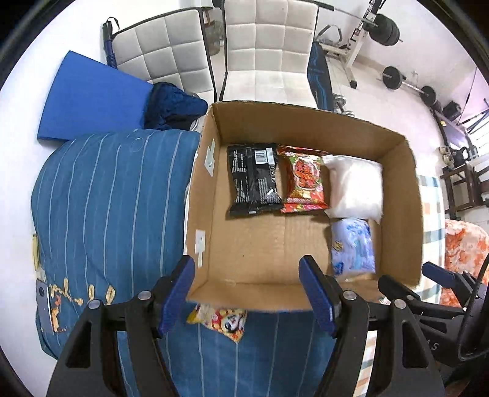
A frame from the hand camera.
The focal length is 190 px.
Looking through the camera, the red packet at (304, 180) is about 28 cm away.
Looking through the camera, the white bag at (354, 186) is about 25 cm away.
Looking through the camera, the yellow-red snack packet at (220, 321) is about 24 cm away.
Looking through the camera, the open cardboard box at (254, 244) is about 30 cm away.
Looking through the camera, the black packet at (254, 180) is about 29 cm away.
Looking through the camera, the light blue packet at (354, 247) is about 25 cm away.
